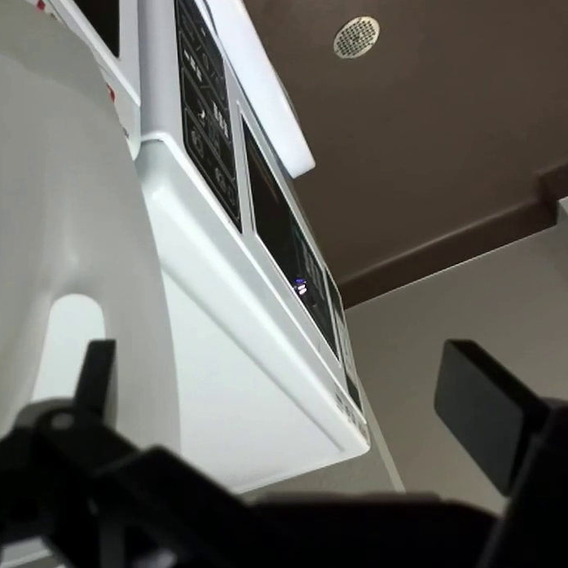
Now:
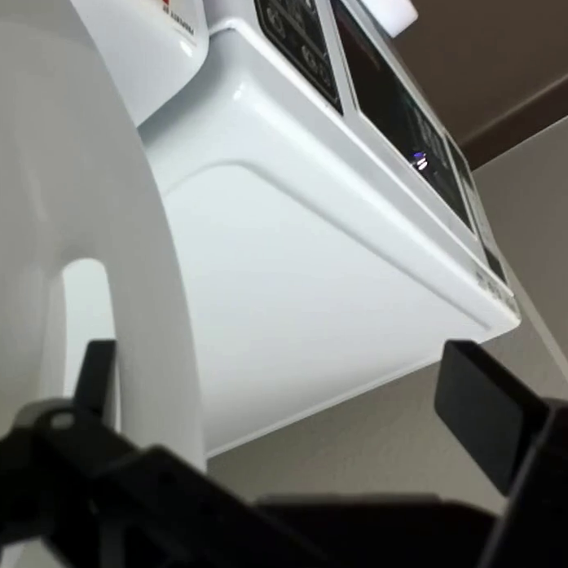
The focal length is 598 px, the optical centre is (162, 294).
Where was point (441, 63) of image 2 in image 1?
[330, 210]
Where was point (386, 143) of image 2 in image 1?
[275, 266]
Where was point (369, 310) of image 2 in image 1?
[241, 415]
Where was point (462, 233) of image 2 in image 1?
[329, 359]
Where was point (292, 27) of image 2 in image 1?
[210, 150]
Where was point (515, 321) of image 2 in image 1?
[365, 447]
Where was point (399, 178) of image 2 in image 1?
[283, 300]
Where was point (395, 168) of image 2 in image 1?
[281, 290]
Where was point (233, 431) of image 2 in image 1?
hidden
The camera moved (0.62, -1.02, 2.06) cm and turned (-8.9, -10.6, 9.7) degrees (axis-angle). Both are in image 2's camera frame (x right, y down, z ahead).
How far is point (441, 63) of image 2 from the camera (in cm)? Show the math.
Match in image 1: (330, 210)
Lens distortion: small
Without the rotation = (330, 210) rotated by (8.9, 10.6, -9.7) degrees = (439, 62)
Shift in x = 439 - 441 = -2 px, too small to triangulate
Depth ≈ 210.1 cm
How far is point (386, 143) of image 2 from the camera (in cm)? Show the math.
Match in image 1: (275, 266)
Lens distortion: small
Without the rotation = (275, 266) rotated by (8.9, 10.6, -9.7) degrees = (384, 137)
Shift in y = 137 - 143 = -6 px, too small to triangulate
Depth ≈ 47.3 cm
